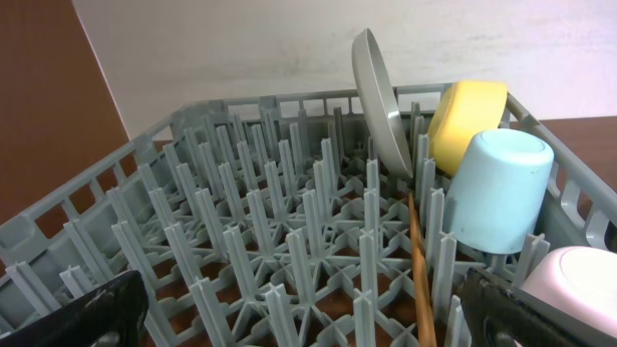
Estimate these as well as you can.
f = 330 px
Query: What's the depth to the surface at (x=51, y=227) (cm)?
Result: 33.7 centimeters
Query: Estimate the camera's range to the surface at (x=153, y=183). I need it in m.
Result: 0.452 meters
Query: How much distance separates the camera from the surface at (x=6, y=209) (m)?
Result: 0.471 meters
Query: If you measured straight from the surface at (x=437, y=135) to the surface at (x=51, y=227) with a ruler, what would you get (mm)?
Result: 425 millimeters
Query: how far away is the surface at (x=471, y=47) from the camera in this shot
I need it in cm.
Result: 52.1 centimeters
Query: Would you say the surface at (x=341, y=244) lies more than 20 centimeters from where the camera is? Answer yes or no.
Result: yes
